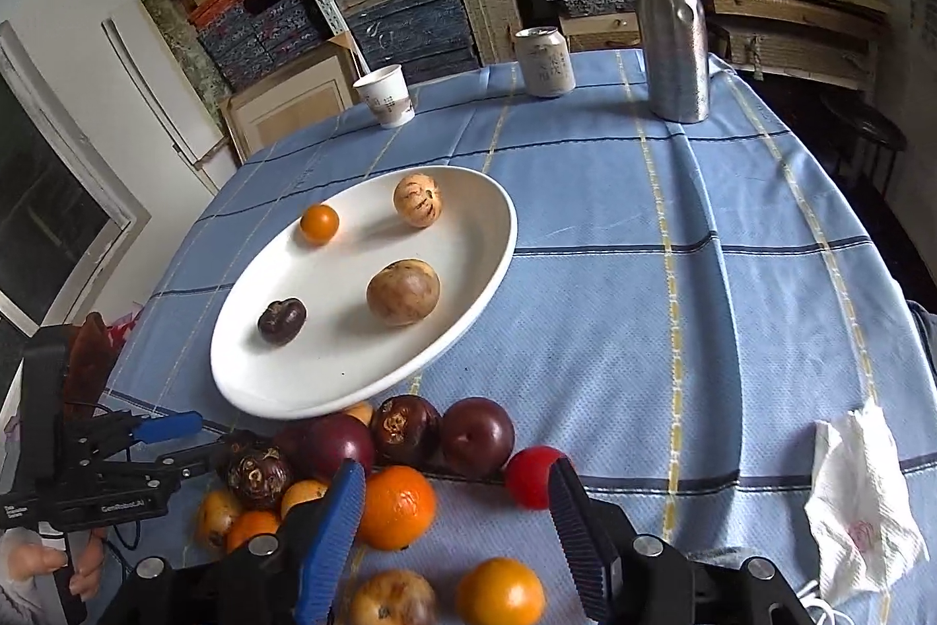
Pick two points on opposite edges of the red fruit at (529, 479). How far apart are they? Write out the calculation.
Actual size ≈ 3.1 cm
Opposite edges: (520, 507), (541, 445)
Apparent size = √((541 − 520)² + (507 − 445)²) = 65 px
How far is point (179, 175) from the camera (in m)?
1.175
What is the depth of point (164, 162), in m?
1.099
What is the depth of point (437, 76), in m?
1.167
